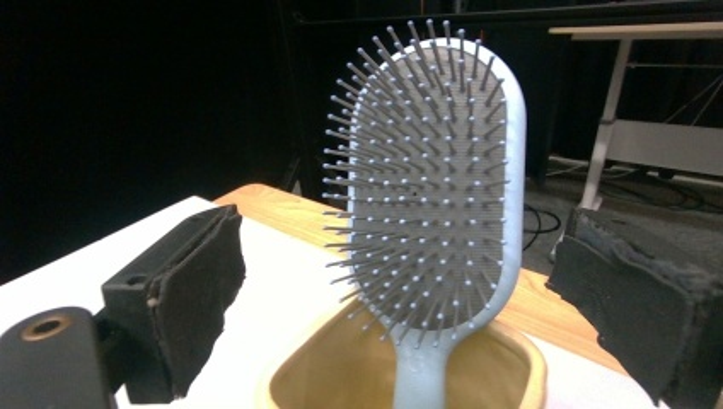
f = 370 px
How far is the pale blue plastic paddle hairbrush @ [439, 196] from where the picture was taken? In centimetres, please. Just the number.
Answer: 12.4
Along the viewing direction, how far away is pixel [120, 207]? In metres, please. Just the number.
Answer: 1.003
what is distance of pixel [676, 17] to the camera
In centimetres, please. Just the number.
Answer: 68.5
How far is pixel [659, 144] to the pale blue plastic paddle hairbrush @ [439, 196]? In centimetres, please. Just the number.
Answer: 154.2
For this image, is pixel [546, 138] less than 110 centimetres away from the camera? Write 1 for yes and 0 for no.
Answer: 0
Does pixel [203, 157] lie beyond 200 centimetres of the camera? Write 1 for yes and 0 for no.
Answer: 0
